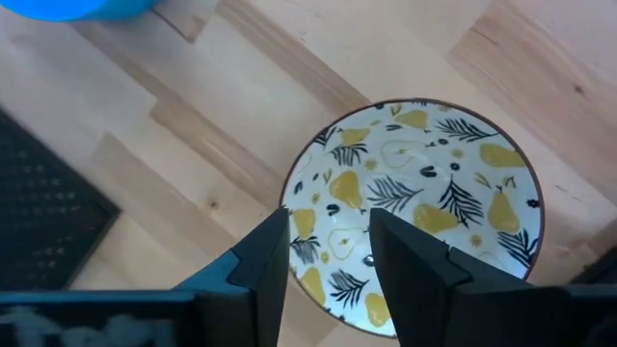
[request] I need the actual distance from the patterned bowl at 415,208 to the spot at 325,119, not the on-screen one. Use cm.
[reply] 7.7 centimeters
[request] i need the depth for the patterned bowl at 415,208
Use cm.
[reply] 18.5 centimeters
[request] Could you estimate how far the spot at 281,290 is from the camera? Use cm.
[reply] 8.9 centimeters
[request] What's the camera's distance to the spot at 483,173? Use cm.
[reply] 15.4 centimeters
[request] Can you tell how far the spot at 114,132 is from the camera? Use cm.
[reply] 22.1 centimeters
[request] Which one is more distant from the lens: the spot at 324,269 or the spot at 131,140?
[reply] the spot at 131,140
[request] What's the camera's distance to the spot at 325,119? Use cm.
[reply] 19.6 centimeters
